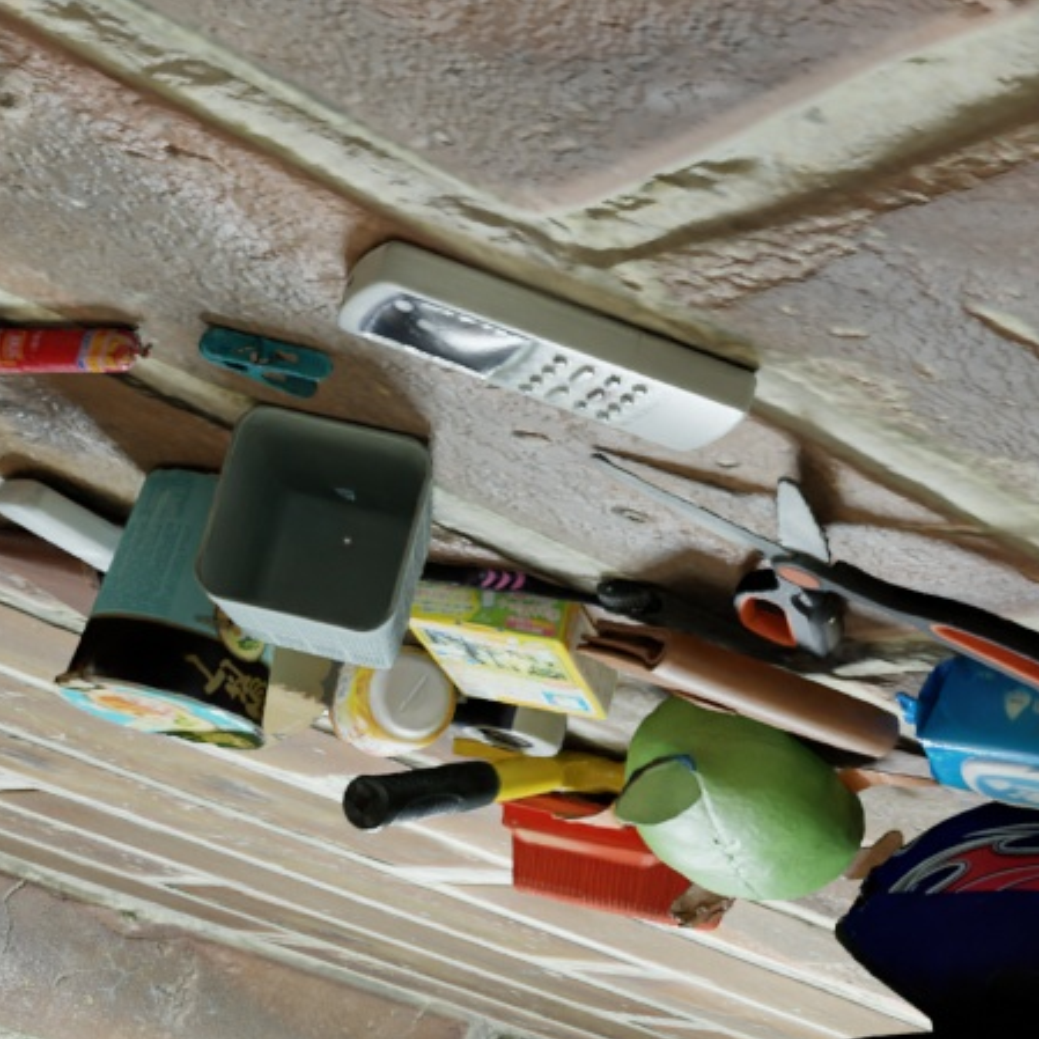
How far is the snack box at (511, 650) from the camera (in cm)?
113.8
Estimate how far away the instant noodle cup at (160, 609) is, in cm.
105.9
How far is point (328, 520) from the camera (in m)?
0.921
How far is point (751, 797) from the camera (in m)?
1.187
